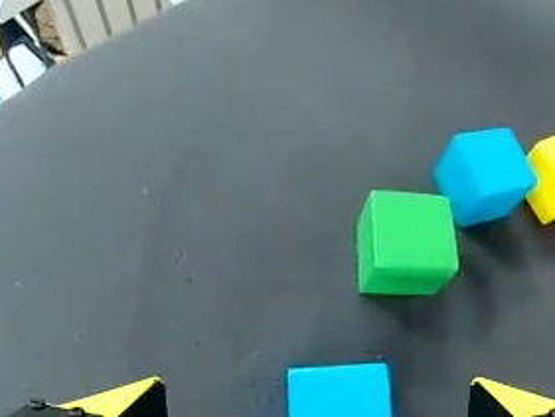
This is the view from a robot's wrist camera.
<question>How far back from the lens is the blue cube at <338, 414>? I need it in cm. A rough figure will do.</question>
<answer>11 cm</answer>
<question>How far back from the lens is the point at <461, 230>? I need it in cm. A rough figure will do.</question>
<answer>17 cm</answer>
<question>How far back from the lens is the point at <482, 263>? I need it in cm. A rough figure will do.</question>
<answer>16 cm</answer>
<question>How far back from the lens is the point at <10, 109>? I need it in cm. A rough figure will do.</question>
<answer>21 cm</answer>
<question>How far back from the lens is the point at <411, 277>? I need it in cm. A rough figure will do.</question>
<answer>14 cm</answer>
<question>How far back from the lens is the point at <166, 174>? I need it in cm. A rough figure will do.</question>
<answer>18 cm</answer>
